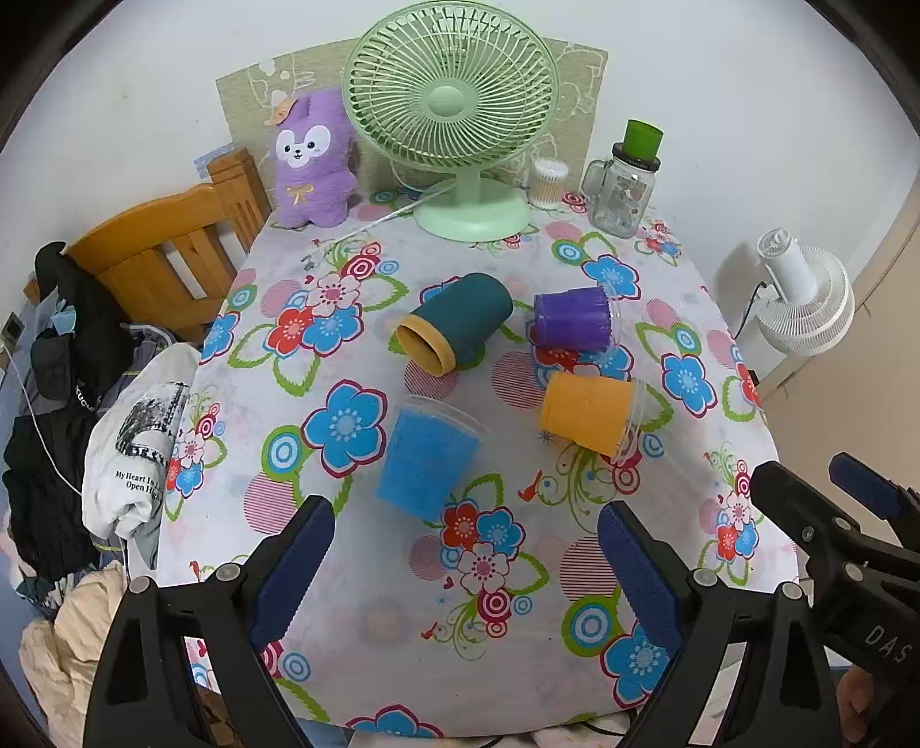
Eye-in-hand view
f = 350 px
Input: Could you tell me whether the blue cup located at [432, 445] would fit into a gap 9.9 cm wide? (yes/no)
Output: yes
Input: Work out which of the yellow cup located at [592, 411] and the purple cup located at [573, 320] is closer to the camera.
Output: Between the yellow cup located at [592, 411] and the purple cup located at [573, 320], the one more in the foreground is the yellow cup.
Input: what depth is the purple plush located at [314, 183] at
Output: In camera coordinates, the purple plush located at [314, 183] has a depth of 41.0 cm.
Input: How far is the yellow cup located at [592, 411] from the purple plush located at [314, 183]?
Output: In the real scene, the yellow cup located at [592, 411] and the purple plush located at [314, 183] are separated by 47.6 cm, point to point.
